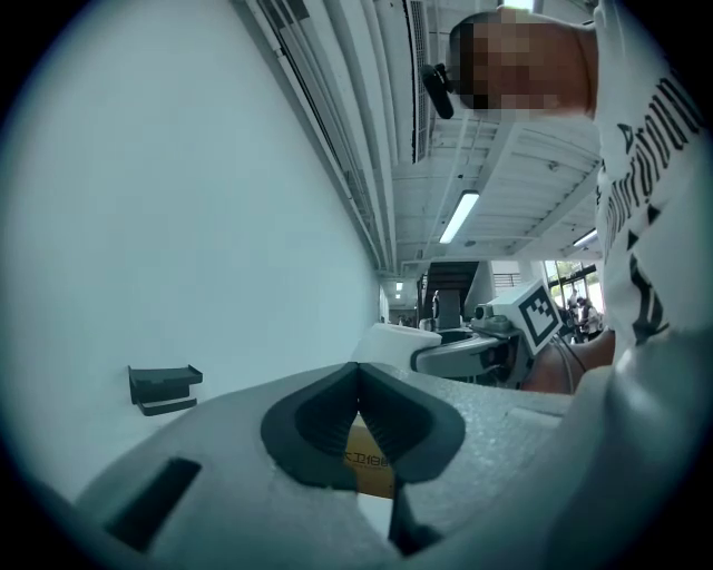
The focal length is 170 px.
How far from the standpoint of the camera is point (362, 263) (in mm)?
2599

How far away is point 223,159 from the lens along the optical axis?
408 millimetres

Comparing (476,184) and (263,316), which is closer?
(263,316)

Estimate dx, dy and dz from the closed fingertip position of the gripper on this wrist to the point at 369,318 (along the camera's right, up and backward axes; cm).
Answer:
(21.9, -64.4, -301.5)

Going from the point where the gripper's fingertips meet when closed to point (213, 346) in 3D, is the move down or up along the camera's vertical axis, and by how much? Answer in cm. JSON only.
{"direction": "down", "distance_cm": 15.1}

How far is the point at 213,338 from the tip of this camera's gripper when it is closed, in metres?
0.567

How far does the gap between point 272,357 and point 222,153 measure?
0.848 m

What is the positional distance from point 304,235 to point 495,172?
1.943 metres

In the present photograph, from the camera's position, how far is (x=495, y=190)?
1.673 m

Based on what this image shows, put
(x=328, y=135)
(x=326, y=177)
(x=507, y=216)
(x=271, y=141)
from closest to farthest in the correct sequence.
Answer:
(x=271, y=141) → (x=328, y=135) → (x=326, y=177) → (x=507, y=216)

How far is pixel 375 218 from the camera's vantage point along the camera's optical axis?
198.7cm

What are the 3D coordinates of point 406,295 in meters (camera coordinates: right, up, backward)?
(1.372, -0.378, -4.613)

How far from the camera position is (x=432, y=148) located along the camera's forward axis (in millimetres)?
1325

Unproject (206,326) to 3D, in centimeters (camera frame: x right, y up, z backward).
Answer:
(-45.6, -13.6, -40.0)

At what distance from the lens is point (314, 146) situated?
1.036 metres

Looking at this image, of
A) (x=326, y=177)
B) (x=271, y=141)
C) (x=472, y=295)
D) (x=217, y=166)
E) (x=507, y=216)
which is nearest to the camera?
(x=217, y=166)

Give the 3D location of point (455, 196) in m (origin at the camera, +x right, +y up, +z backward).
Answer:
(1.314, 1.156, -1.932)

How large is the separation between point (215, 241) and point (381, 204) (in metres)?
1.815

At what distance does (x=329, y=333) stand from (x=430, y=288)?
348.9 cm

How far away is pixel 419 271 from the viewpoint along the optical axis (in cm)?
378.4

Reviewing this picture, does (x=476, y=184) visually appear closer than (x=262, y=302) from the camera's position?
No

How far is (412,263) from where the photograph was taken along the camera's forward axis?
346.8cm

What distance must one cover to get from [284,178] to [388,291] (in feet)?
12.870

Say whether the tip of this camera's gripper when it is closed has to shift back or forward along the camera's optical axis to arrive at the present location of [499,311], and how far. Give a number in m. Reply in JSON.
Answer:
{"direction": "forward", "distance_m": 0.065}

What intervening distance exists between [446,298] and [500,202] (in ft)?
7.548

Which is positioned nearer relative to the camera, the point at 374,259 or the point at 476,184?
the point at 476,184

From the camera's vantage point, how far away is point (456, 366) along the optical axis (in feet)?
0.477
